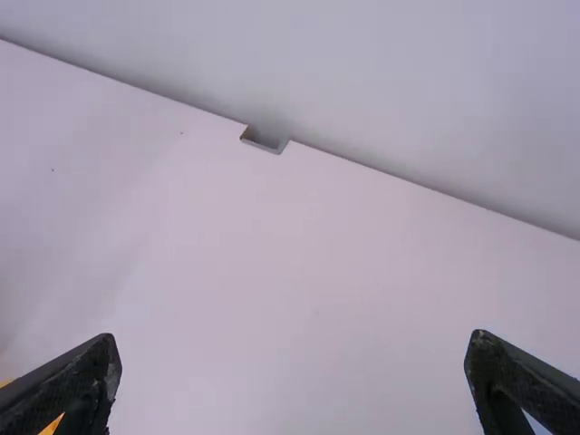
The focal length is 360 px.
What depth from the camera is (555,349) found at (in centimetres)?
34.7

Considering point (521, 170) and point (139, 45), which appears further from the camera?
point (139, 45)

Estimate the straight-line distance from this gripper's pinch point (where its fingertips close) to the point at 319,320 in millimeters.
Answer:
277

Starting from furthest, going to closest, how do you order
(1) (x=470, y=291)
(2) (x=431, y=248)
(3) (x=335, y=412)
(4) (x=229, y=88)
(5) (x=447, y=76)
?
(4) (x=229, y=88)
(2) (x=431, y=248)
(1) (x=470, y=291)
(5) (x=447, y=76)
(3) (x=335, y=412)

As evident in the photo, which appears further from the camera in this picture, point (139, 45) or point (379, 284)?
point (139, 45)

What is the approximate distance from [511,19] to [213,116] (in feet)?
1.22

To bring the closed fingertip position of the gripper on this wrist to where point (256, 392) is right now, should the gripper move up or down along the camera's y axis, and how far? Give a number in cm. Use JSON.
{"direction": "down", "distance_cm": 12.4}

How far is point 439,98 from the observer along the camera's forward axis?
375mm

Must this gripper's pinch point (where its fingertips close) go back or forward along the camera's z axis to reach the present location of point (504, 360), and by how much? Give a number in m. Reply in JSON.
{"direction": "back", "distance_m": 0.017}

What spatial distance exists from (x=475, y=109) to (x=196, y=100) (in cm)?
39.3

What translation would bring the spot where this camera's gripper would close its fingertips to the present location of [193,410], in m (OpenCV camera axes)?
(-0.089, 0.136, 0.226)

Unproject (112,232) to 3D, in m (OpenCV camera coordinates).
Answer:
(-0.209, 0.012, 0.415)

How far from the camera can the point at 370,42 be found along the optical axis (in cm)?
36.0

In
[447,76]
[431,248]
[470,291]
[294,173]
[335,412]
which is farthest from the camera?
[294,173]

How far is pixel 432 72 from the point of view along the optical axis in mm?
356

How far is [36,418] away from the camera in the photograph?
0.216 ft

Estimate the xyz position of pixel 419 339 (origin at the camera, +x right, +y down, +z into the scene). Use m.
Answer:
(0.127, 0.117, 0.352)

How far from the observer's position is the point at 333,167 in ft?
1.53

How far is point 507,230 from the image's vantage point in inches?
16.42

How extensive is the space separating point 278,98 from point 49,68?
0.40m

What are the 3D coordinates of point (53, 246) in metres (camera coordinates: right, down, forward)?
(-0.275, 0.028, 0.406)

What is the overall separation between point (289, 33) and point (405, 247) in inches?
10.75

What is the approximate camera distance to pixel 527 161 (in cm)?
38.7

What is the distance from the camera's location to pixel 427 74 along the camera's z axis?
1.183 ft

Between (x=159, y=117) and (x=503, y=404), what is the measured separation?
533 mm

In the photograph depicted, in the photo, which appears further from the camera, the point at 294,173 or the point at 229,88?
the point at 229,88

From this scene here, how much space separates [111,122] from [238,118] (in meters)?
0.18
